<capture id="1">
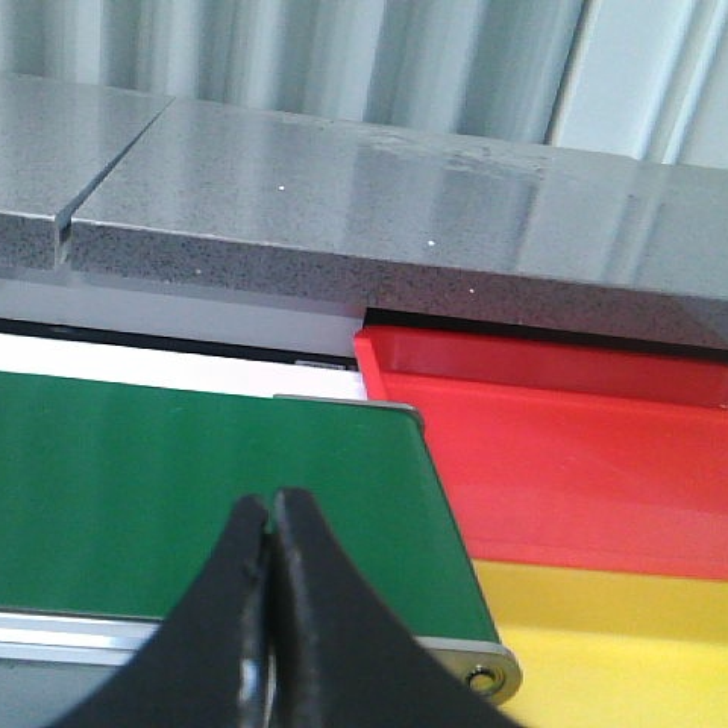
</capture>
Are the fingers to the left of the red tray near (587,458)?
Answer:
Yes.
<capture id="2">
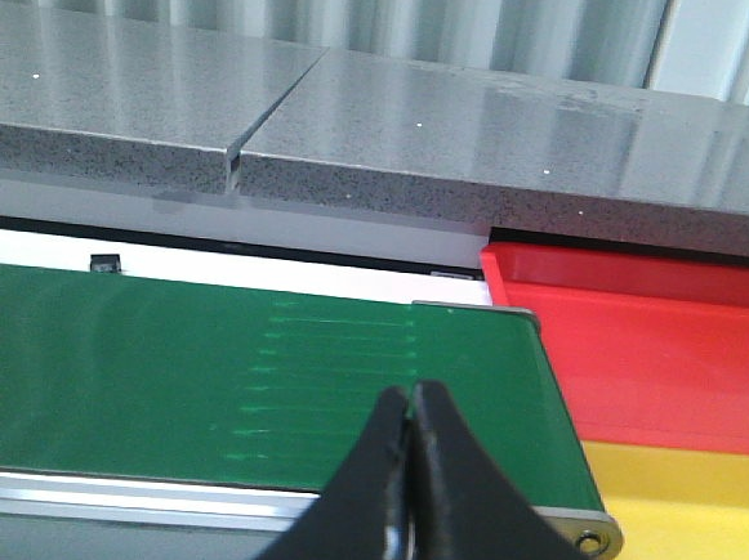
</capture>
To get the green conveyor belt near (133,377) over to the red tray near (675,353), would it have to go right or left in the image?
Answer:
Right.
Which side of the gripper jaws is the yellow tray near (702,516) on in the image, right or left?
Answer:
Right.
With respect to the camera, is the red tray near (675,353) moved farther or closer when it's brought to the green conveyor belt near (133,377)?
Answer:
Closer.
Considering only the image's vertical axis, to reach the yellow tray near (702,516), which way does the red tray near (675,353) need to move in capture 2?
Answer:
Down.
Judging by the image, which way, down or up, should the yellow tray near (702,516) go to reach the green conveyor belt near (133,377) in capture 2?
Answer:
Up.
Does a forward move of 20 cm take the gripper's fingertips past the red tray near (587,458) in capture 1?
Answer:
No.
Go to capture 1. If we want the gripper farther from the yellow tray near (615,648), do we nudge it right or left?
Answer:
Left.
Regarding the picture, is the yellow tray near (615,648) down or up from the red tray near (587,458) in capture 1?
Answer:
Down.
